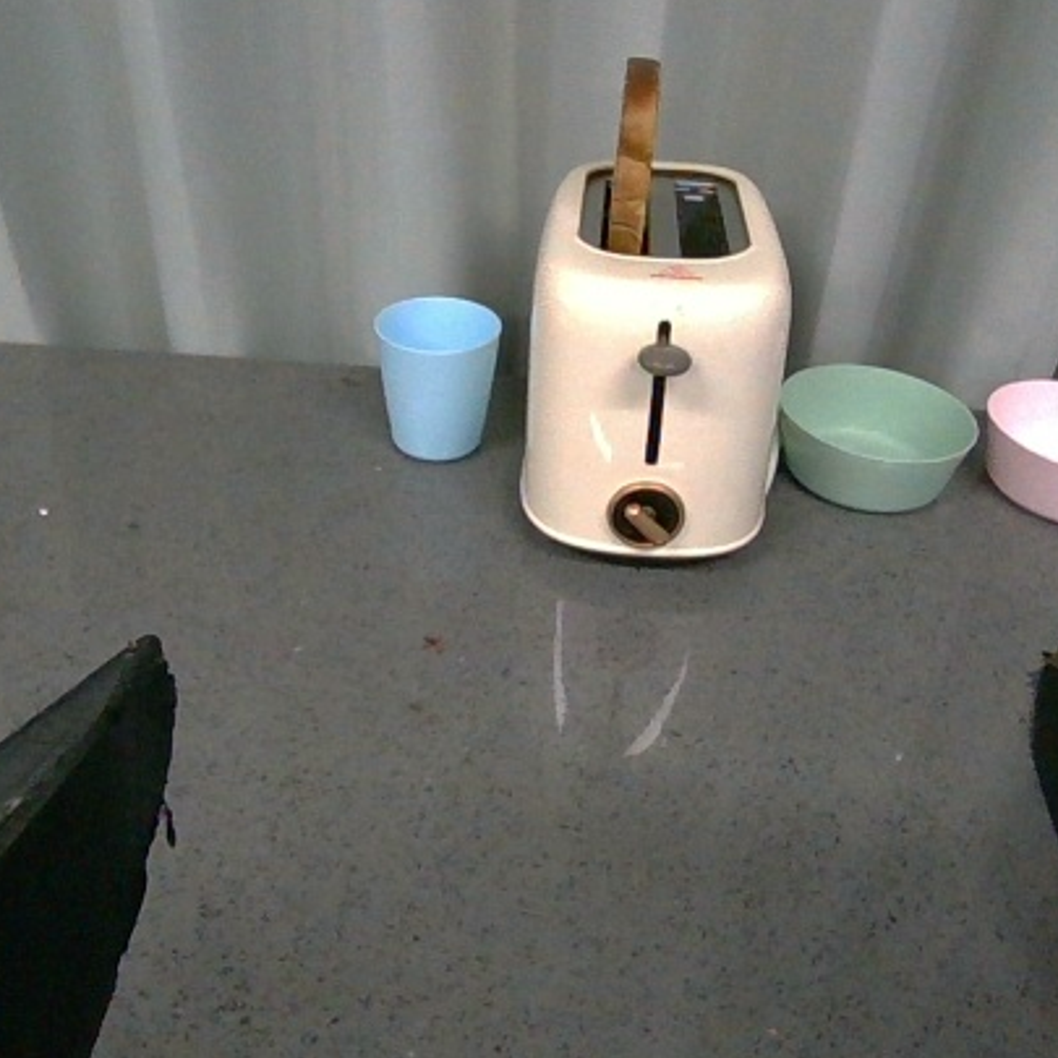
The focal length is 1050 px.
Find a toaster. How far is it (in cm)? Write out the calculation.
Pixel: (659, 343)
Opposite edges: (528, 350), (781, 370)
Size in the image = √((781 − 528)² + (370 − 350)²) = 254 px
True size ≈ 12.7 cm
Depth = focal length × true size / size in the image = 1050 × 12.7 / 254 = 52.5 cm
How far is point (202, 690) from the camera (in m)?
0.486
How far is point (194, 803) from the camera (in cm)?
43.0
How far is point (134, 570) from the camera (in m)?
0.563
